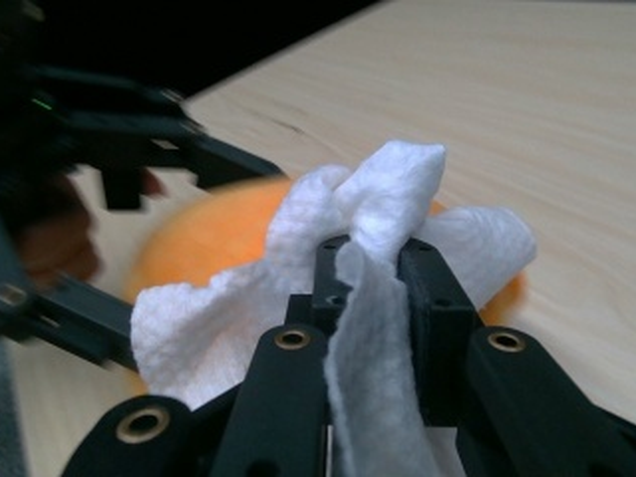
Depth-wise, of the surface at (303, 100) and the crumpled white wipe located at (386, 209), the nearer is the crumpled white wipe located at (386, 209).
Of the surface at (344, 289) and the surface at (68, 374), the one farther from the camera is the surface at (68, 374).
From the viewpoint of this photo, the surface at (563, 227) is 8.9 inches away.
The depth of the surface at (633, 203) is 8.9 inches.
